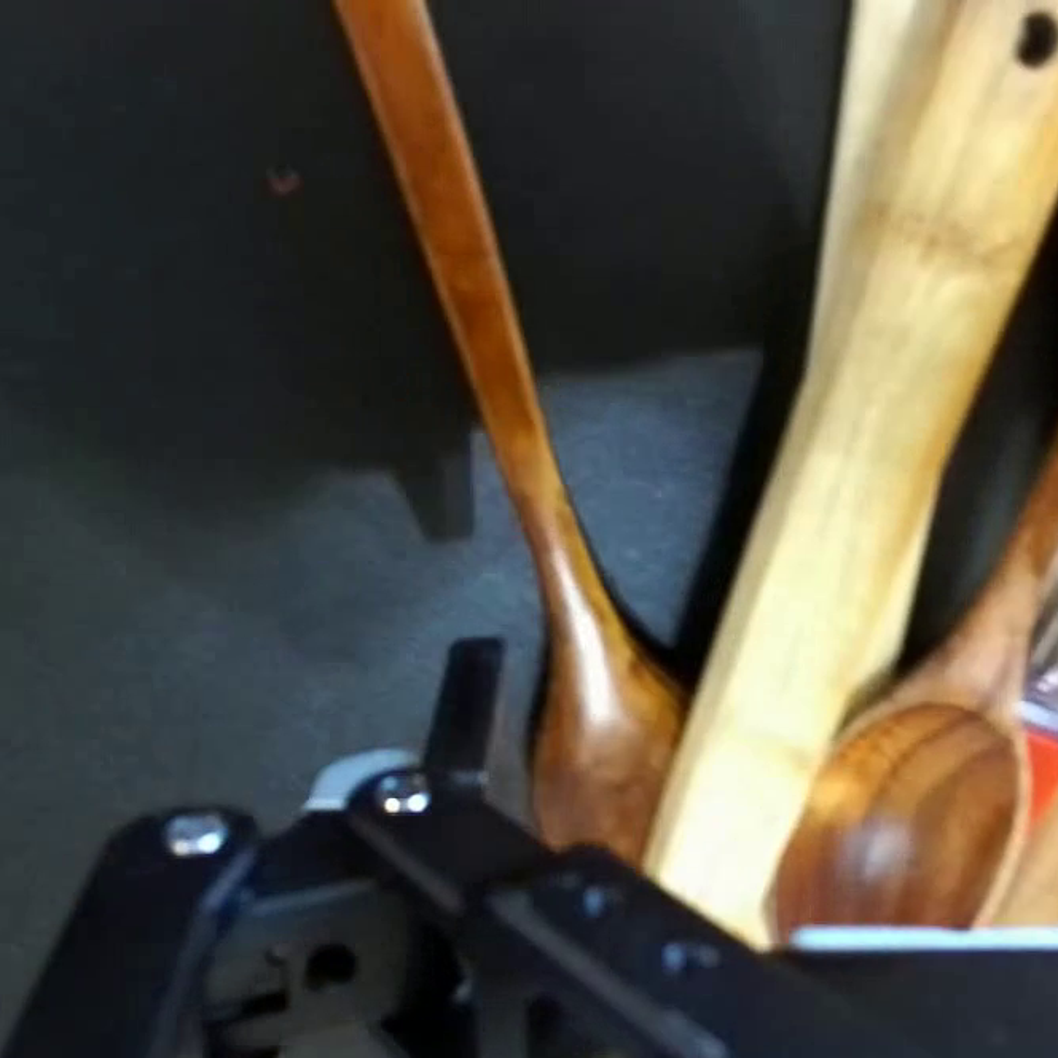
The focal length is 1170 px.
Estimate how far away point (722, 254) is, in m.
0.18
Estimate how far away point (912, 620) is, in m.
0.22
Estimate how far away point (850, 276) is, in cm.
17.5
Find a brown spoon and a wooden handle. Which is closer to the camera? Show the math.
Brown spoon: at (614, 711), depth ≈ 20.3 cm
Wooden handle: at (961, 201), depth ≈ 16.6 cm
Compare the depths: 16.6 < 20.3
Answer: wooden handle
